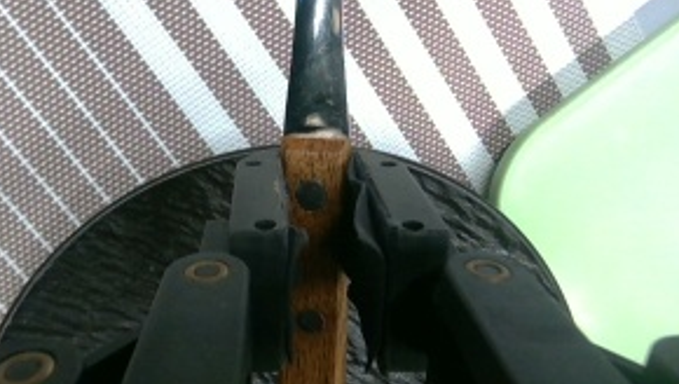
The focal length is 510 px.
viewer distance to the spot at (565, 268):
20.4 cm
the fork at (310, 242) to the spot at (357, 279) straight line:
1.3 cm
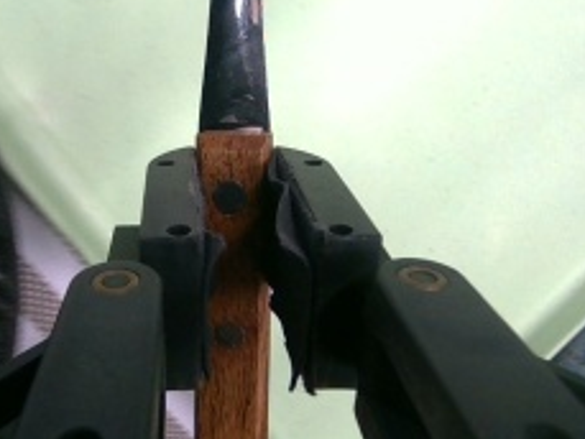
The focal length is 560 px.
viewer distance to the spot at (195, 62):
15.7 cm
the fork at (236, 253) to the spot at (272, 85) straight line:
8.5 cm
